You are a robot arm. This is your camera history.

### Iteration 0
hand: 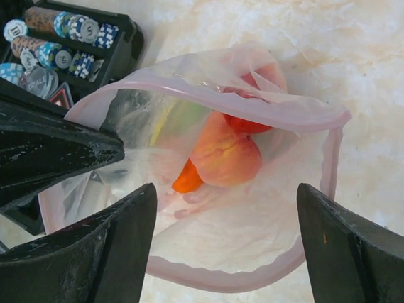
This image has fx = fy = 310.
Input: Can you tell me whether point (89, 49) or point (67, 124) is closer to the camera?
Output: Point (67, 124).
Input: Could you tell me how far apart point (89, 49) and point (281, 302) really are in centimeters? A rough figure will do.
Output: 43 centimeters.
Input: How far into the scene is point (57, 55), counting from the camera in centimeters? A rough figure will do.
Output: 48 centimeters.

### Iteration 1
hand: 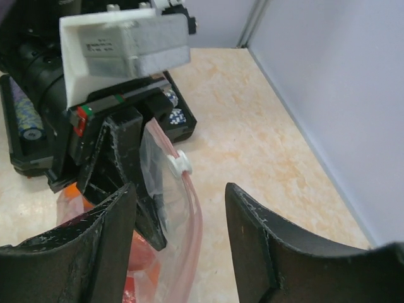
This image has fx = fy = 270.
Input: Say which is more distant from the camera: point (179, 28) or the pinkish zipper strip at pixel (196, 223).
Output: The pinkish zipper strip at pixel (196, 223).

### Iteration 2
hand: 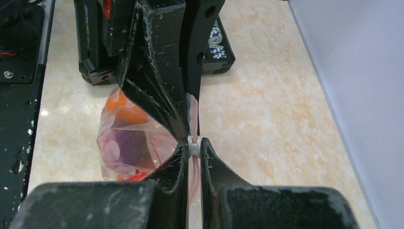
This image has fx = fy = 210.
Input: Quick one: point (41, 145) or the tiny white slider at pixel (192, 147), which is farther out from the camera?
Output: Point (41, 145).
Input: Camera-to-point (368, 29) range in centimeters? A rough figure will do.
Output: 51 centimeters.
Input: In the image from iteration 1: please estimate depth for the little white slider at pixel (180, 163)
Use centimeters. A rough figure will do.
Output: 16 centimeters.
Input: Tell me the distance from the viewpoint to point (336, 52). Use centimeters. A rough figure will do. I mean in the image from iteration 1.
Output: 63 centimeters.
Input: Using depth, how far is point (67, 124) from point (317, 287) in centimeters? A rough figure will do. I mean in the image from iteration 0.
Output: 12 centimeters.
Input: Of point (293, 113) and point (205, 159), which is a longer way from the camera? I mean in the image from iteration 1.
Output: Point (293, 113).
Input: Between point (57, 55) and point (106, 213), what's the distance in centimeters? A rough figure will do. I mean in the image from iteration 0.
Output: 45 centimeters.
